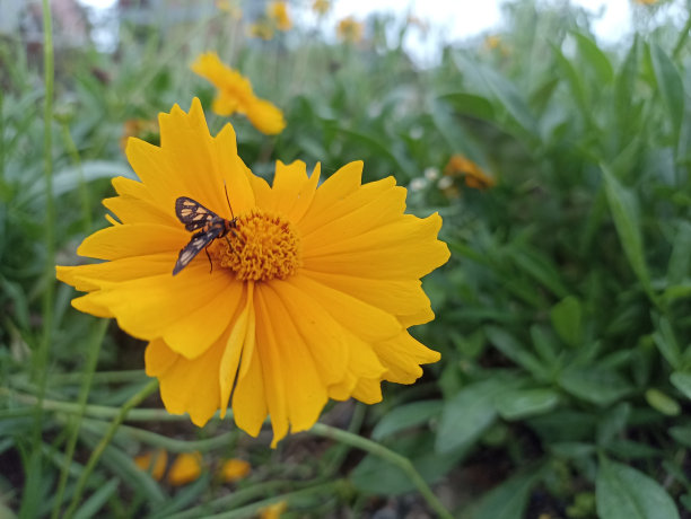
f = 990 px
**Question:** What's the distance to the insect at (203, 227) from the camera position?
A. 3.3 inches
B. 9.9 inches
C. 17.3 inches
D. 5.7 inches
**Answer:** D.

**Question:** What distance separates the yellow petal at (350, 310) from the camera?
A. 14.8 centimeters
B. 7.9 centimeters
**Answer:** A.

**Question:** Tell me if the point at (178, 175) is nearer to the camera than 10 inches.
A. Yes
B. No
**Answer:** A.

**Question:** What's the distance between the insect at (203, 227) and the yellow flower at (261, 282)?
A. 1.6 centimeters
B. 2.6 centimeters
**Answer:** A.

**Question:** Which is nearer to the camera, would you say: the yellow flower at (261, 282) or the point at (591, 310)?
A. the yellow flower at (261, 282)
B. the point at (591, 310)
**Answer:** A.

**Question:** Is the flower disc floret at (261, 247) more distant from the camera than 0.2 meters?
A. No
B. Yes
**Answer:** A.

